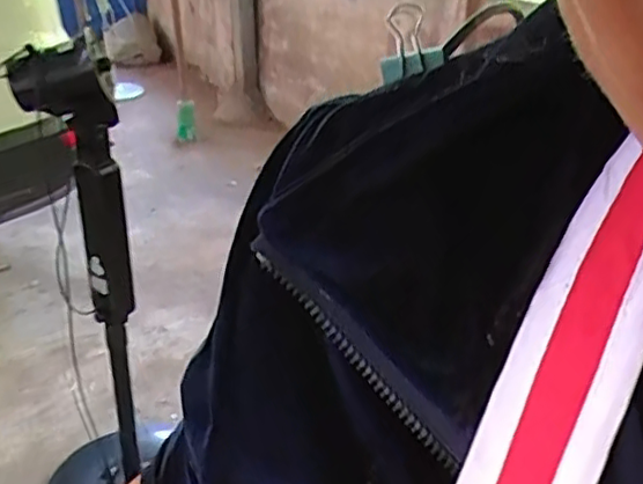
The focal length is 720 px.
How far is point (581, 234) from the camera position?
17.0 centimetres

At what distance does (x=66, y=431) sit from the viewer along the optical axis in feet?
6.601

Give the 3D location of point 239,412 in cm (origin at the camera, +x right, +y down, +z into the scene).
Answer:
(-2.8, 5.9, 24.6)

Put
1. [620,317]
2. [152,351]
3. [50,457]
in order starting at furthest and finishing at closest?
[152,351], [50,457], [620,317]

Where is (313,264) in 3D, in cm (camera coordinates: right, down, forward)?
(-0.2, 0.6, 18.4)

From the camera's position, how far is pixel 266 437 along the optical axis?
0.234 meters

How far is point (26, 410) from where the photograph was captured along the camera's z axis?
2036 mm

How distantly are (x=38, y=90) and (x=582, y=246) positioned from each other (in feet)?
4.383

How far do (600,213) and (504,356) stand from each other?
4.0 cm

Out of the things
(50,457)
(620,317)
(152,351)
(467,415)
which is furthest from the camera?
(152,351)

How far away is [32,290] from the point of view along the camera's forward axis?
2699 millimetres

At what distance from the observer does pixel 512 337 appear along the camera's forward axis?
17.4 cm

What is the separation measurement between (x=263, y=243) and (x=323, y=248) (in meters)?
0.016

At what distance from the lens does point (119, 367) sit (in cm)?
159.1

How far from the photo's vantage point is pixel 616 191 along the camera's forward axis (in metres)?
0.169

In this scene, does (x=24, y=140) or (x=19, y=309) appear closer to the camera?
(x=24, y=140)

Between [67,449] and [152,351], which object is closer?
[67,449]

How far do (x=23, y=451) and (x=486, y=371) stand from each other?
2.011 m

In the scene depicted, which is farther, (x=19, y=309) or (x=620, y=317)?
(x=19, y=309)

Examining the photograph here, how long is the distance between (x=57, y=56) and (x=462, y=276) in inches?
44.47

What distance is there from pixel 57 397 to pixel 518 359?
2136 mm

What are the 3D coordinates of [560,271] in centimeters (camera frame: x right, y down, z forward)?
(5.6, 0.7, 17.1)

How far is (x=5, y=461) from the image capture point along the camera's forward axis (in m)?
1.882
